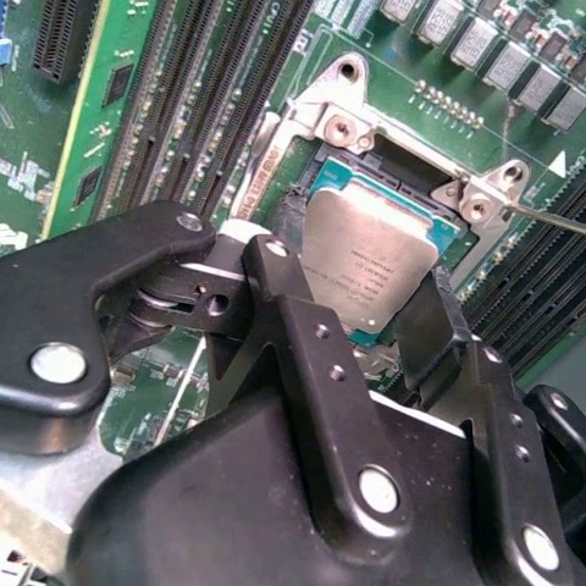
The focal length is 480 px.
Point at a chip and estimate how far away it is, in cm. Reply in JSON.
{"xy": [89, 182], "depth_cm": 12.8}
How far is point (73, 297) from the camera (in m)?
0.07
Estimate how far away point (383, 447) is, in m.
0.07
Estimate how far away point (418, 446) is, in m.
0.08
